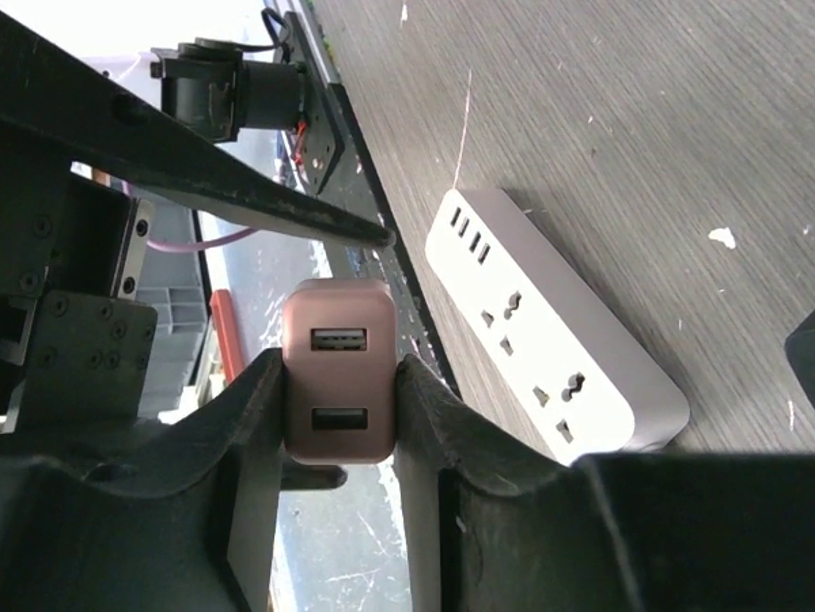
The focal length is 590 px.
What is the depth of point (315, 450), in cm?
13.0
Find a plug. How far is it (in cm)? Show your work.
Position in the image: (340, 359)
Opposite edges: (340, 279), (340, 463)
Size in the image = 463 - 279 = 184 px
True size ≈ 4.1 cm
Depth = focal length * true size / size in the image = 590 * 4.1 / 184 = 13.1 cm
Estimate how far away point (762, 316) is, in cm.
20.1
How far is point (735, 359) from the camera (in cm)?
21.1
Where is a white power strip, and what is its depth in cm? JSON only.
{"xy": [605, 401], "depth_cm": 22.8}
